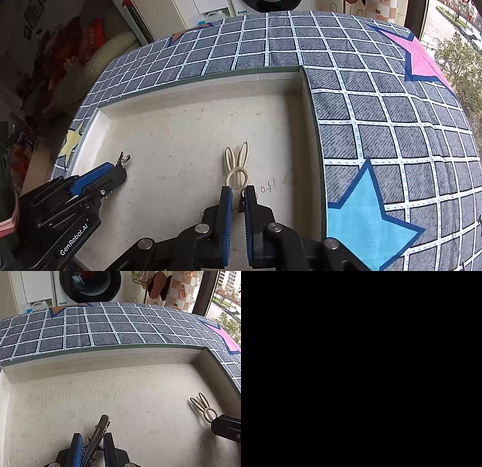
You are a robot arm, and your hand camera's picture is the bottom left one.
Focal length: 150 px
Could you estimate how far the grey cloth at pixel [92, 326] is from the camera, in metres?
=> about 0.272 metres
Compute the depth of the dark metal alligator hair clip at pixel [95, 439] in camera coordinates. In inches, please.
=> about 4.5 inches
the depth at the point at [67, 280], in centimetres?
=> about 103.2 centimetres
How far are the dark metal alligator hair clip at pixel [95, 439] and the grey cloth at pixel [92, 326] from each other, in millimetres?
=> about 212 millimetres
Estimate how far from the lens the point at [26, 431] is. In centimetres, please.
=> about 11.7 centimetres
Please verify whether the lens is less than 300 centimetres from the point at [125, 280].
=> yes
